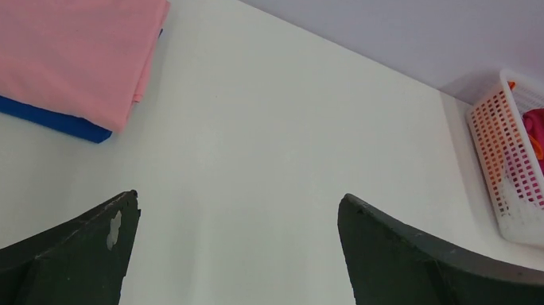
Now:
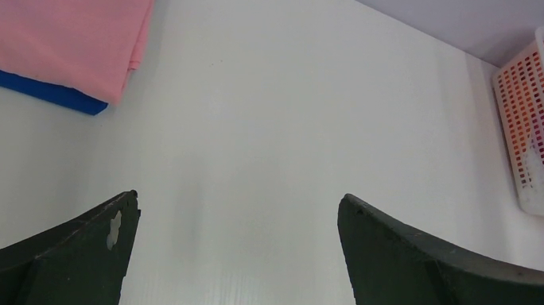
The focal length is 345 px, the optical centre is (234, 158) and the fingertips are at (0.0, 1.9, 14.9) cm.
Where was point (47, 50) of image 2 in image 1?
[60, 83]
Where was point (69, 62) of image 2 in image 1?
[79, 94]
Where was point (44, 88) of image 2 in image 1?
[54, 118]
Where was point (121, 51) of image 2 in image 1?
[126, 84]
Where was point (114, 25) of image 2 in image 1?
[121, 63]
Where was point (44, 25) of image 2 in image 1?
[57, 61]
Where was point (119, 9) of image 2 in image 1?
[125, 49]
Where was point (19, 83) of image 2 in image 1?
[31, 113]
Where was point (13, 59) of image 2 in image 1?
[28, 91]
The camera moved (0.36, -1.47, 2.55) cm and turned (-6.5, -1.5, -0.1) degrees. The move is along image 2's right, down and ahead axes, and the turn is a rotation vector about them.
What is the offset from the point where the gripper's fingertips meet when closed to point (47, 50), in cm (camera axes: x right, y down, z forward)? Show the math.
Match in image 1: (60, 83)
Lens distortion: small
Without the rotation = (60, 83) rotated by (6.5, 1.5, 0.1) degrees = (66, 42)
Shift in x = 66 - 47 = 19 px
Pixels from centre = 66 - 234 = -168 px
Depth = (focal length * move right - pixels from centre * move ahead) / shift = (345 * 0.36 - (-168) * 2.55) / 19 = (124.2 - (-428.4)) / 19 = 552.6 / 19 = 29.1 cm
Right of the camera ~ -16.0 cm
Down from the camera ~ -9.2 cm
Offset = (right, down, depth) - fingertips = (-16.0, -9.2, 29.1) - (0.0, 1.9, 14.9) = (-16.0, -11.1, 14.2) cm
Between the fingers? no
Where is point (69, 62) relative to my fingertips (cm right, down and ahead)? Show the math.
Match in image 1: (79, 94)
Lens distortion: small
Without the rotation = (79, 94) rotated by (6.5, 1.5, 0.1) degrees = (86, 53)
Shift in x = 86 - 69 = 17 px
Pixels from centre = 86 - 234 = -148 px
Depth = (focal length * move right - pixels from centre * move ahead) / shift = (345 * 0.36 - (-148) * 2.55) / 17 = (124.2 - (-377.4)) / 17 = 501.6 / 17 = 29.5 cm
Right of the camera ~ -14.3 cm
Down from the camera ~ -8.3 cm
Offset = (right, down, depth) - fingertips = (-14.3, -8.3, 29.5) - (0.0, 1.9, 14.9) = (-14.3, -10.2, 14.6) cm
Between the fingers? no
